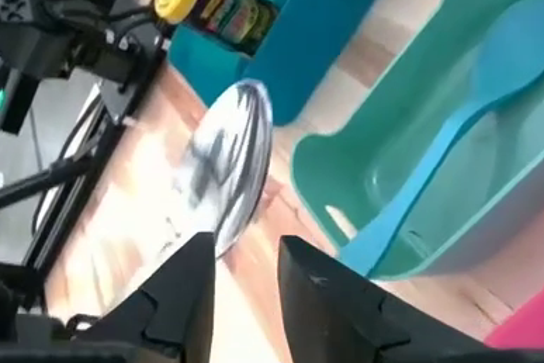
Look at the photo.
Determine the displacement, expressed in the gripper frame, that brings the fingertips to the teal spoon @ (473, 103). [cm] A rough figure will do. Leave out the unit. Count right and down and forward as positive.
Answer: (+12, -1, +12)
